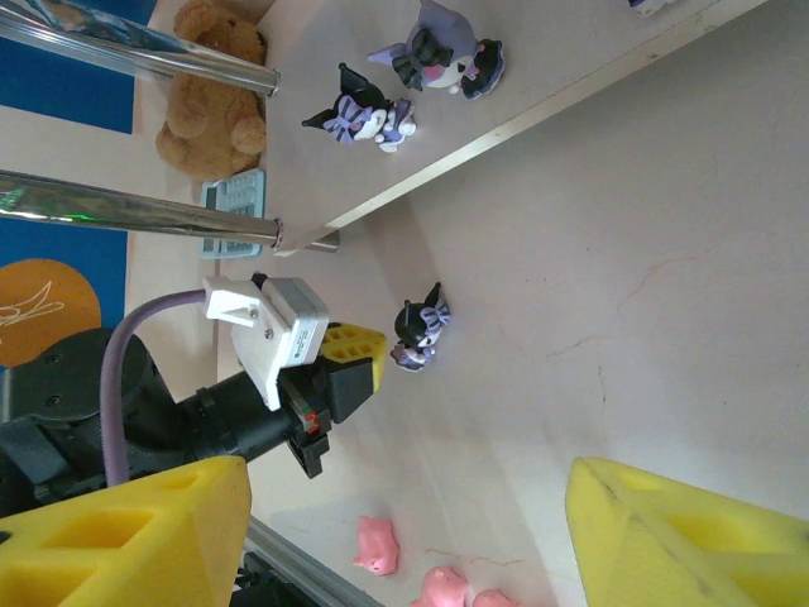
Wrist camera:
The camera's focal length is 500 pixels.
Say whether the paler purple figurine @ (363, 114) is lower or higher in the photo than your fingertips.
higher
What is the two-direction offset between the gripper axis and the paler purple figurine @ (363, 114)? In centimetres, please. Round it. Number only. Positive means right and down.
-3, -4
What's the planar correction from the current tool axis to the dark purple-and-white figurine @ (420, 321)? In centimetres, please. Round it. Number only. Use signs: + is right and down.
1, 10
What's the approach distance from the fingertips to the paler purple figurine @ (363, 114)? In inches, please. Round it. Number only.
10
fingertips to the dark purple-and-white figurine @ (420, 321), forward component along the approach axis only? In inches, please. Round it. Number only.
10
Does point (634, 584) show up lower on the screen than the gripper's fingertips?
yes
